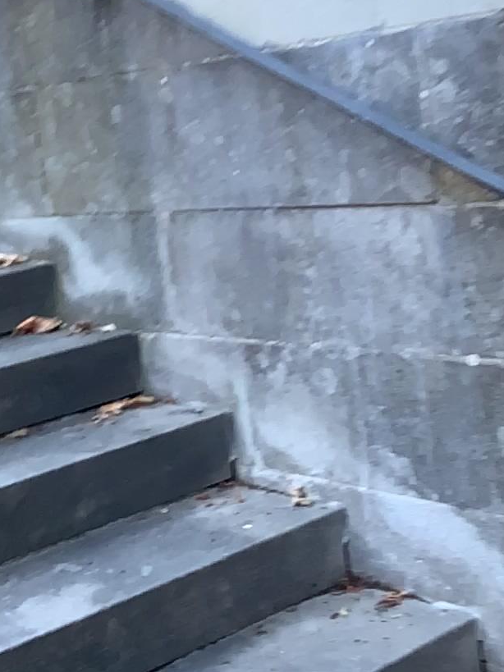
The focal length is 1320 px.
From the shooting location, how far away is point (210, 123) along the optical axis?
2.74 meters

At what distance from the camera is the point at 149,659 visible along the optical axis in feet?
7.67

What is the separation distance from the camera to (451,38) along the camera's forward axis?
219 centimetres

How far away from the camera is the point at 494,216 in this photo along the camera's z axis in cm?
219

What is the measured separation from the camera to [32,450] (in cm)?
269

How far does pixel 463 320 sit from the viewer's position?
2.29 meters

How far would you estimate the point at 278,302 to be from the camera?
2672 mm

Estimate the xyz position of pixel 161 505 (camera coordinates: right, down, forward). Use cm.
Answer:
(-18, 34, 272)

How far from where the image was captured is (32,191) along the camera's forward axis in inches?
132

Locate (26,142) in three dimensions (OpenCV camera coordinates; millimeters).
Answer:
(-568, -490, 3348)

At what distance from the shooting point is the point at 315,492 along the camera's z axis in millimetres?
2681

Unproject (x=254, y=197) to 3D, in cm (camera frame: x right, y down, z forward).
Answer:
(0, -28, 267)
